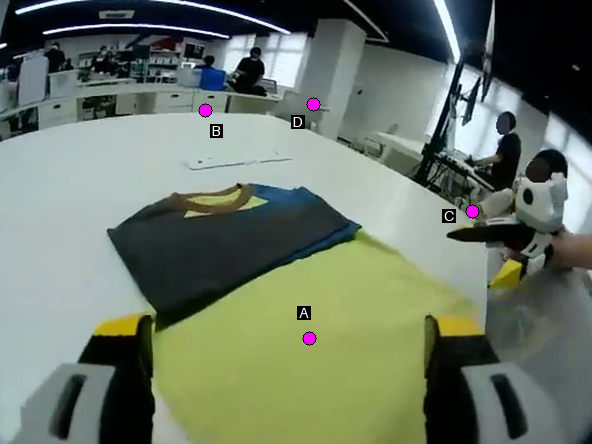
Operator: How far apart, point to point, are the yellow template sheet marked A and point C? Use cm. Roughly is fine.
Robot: 177 centimetres
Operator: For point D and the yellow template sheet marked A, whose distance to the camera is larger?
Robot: point D
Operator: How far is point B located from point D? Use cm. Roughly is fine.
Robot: 137 centimetres
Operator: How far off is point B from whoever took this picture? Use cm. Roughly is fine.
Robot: 214 centimetres
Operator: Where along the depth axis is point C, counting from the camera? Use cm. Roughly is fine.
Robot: 141 centimetres
